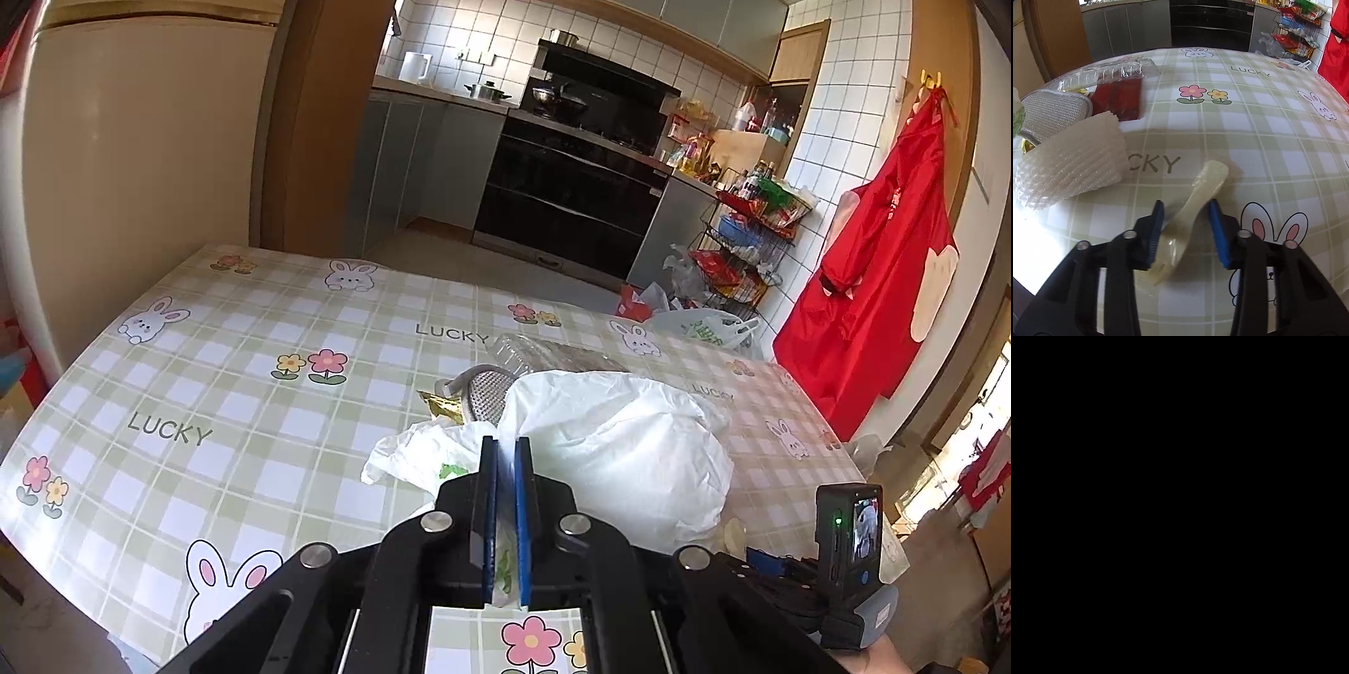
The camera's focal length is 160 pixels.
distance the red packet at <1119, 102> and the pale plastic spork at <1199, 196>
Answer: 16.9 centimetres
depth of the white foam wrap at <1075, 165>
Answer: 11.1 centimetres
The white foam wrap at <1075, 165> from the spot at <1050, 191>, distance?
Answer: 3.5 centimetres
Need the closer of the pale plastic spork at <1199, 196> and the spot at <1278, 129> to the camera.
Answer: the pale plastic spork at <1199, 196>
Looking at this photo, what's the depth of the spot at <1299, 173>?
Answer: 14.2 centimetres
Depth reading at the red packet at <1119, 102>?
Answer: 19.8 centimetres
